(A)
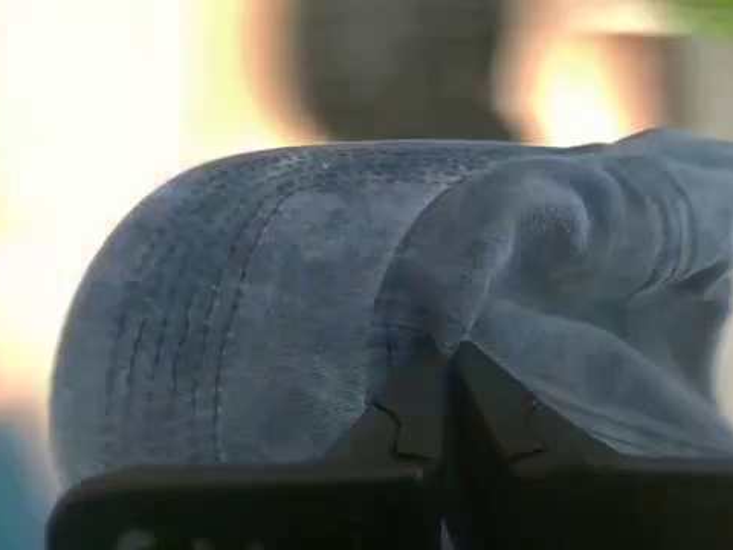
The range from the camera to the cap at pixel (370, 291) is 12 centimetres.
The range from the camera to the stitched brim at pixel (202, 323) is 13 centimetres.
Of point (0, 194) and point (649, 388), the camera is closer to point (649, 388).
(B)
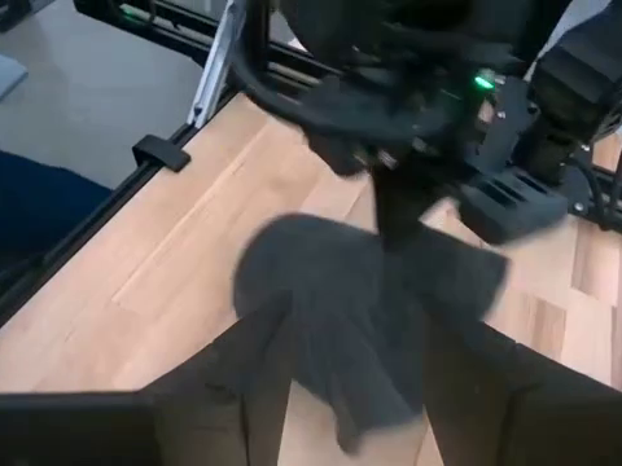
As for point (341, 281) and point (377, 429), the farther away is point (341, 281).
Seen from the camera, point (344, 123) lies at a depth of 20 centimetres.
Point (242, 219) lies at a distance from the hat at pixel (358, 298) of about 14 centimetres.
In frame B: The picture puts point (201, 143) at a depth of 48 centimetres.
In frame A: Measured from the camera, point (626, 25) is 39 centimetres away.
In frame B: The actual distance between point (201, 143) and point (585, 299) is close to 43 centimetres.
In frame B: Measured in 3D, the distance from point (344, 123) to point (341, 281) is 20 centimetres.
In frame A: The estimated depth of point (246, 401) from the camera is 12 centimetres.
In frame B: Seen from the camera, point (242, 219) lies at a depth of 42 centimetres.
